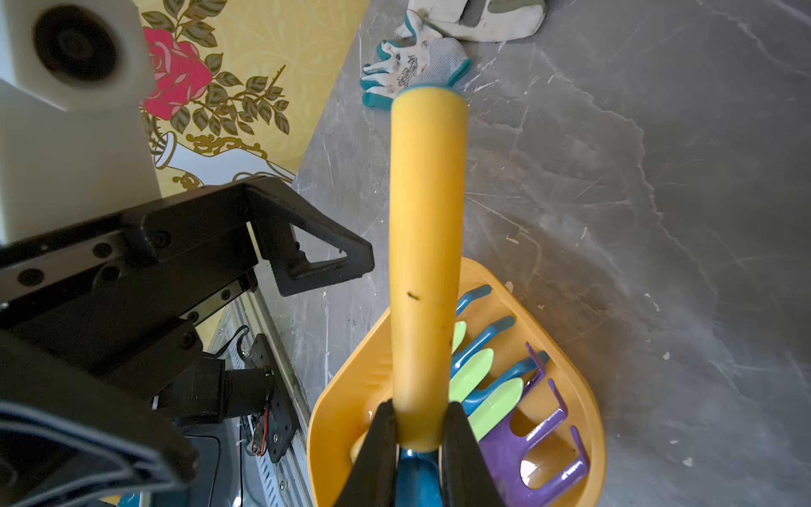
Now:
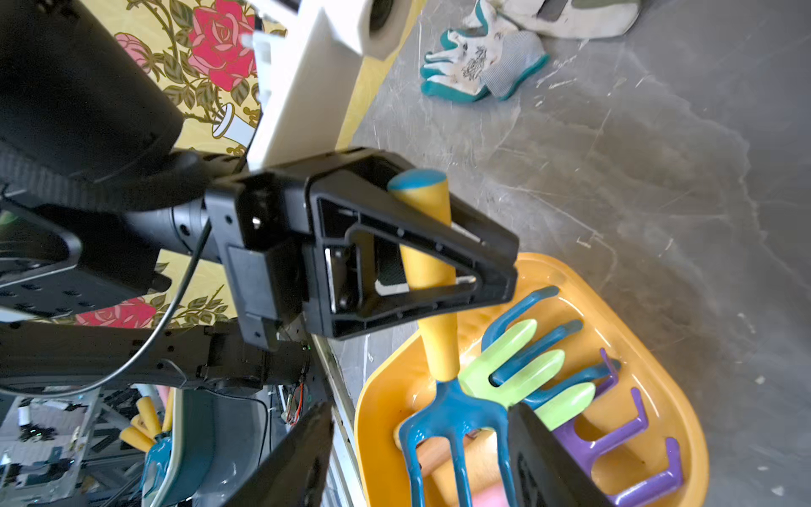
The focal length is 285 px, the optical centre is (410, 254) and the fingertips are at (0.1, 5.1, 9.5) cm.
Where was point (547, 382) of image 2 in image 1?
[482, 382]
